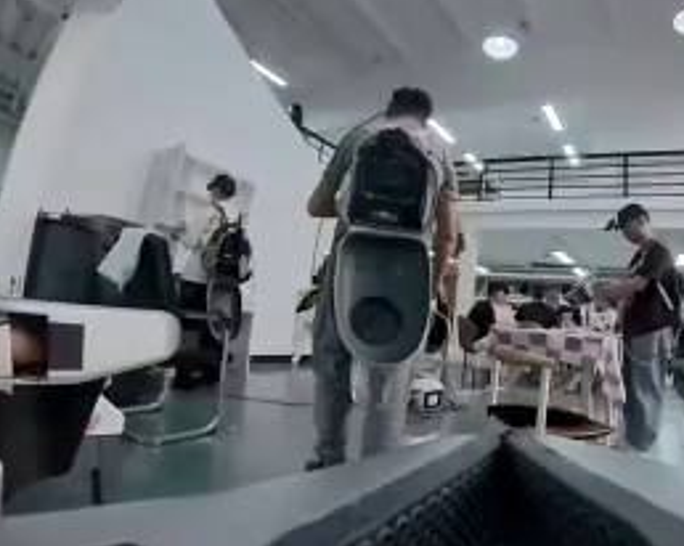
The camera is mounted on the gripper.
(1) Of the spot at 491,266 and the spot at 202,247, which lies nearer to the camera? Tell me briefly.
Solution: The spot at 202,247 is closer to the camera.
(2) Of the spot at 356,86 and the spot at 269,261, which lies nearer to the camera? Tell me briefly.
Solution: The spot at 269,261 is closer to the camera.
(3) Of the spot at 335,102 and the spot at 300,380, which lies nearer to the camera? Tell me briefly.
Solution: The spot at 300,380 is closer to the camera.
(4) how far is the spot at 356,86 from the spot at 491,266 in real life
(Unit: centimetres) A rough figure will do. Tell me briefly.
Solution: Roughly 439 centimetres in a straight line.
(5) Distance from the spot at 300,380 to the spot at 269,261? (Unit: centimetres) A rough figure will do. Tell me briefly.
Solution: Somewhere around 129 centimetres.
(6) Checking: how far is the spot at 266,186 from my camera right now? (Unit: centimetres) A rough figure will do. Tell me briefly.
Solution: I'd estimate 433 centimetres.
